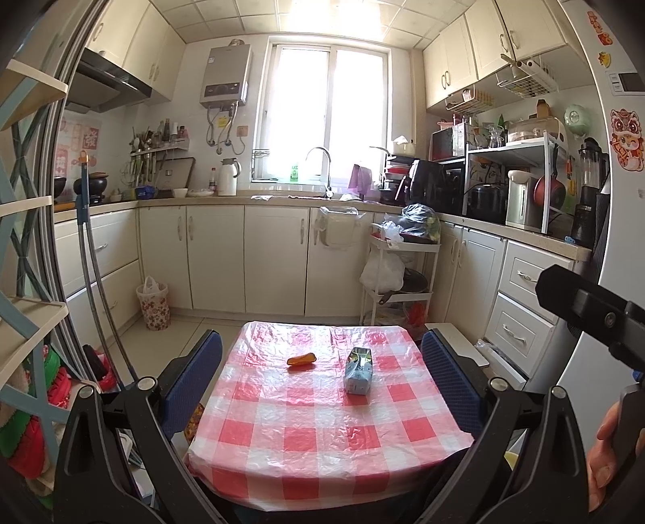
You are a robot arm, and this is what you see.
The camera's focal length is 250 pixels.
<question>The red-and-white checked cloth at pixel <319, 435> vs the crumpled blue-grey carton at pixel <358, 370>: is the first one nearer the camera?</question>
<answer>Yes.</answer>
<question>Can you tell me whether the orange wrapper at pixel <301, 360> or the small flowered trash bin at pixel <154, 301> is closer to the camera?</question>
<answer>That's the orange wrapper.</answer>
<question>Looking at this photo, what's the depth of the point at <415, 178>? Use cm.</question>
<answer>Looks like 137.2 cm.</answer>
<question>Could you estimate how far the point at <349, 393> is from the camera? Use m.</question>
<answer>Maybe 0.467 m.</answer>
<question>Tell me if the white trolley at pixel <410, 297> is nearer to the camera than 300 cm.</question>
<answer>Yes.</answer>
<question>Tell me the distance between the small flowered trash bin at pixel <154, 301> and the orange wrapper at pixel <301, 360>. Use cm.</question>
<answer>Roughly 115.2 cm.</answer>
